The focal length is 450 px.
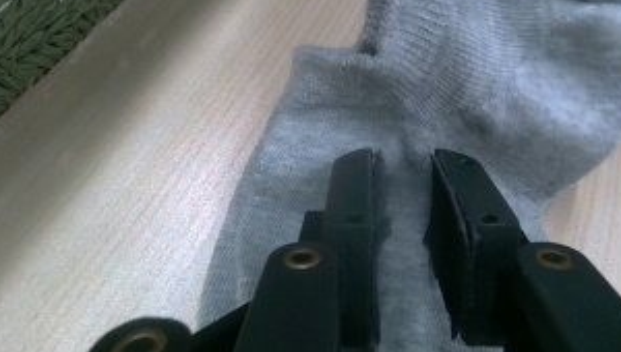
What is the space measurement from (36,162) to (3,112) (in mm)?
16

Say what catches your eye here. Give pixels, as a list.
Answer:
- sock (499,67)

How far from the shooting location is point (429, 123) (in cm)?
10.2

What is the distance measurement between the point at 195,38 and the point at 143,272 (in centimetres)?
6.8

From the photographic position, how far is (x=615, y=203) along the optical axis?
126mm

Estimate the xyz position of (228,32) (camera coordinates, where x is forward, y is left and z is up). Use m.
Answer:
(0.136, 0.024, 0.043)

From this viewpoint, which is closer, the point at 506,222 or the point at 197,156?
the point at 506,222

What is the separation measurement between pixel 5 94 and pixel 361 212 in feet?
0.298

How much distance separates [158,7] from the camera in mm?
137

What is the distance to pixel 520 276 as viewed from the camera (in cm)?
6.1

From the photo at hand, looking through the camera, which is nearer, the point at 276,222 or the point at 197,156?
the point at 276,222

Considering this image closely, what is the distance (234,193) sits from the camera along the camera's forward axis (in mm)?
109

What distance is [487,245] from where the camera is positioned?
0.218ft

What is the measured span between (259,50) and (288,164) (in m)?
0.050

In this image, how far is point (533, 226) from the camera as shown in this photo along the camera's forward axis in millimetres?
101

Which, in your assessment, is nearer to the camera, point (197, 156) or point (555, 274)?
point (555, 274)

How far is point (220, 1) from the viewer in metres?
0.141

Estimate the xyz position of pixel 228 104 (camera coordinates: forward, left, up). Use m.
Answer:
(0.125, 0.022, 0.020)
